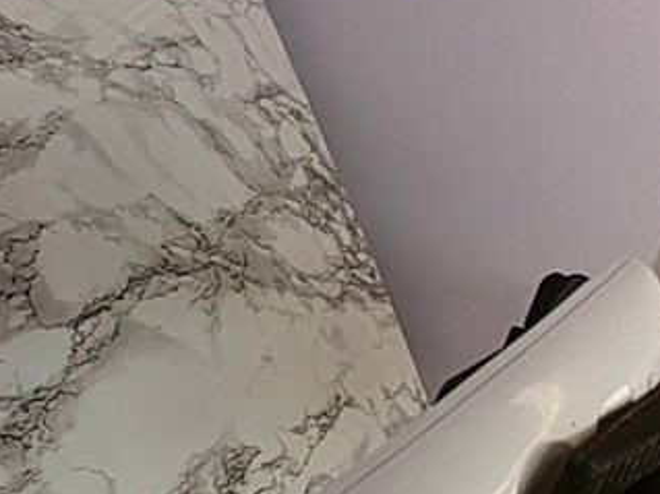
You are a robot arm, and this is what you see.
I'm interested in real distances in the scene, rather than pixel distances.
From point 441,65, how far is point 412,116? Roughly 2.5 inches in a straight line.
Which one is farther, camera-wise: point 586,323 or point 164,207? Point 164,207 is deeper.
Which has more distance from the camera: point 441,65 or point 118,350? That's point 441,65.
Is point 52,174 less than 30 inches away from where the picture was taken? yes
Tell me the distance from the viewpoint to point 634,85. 24.6 inches or so.
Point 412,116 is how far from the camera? It's 28.3 inches away.
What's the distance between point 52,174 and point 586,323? Estimated: 11.7 inches.
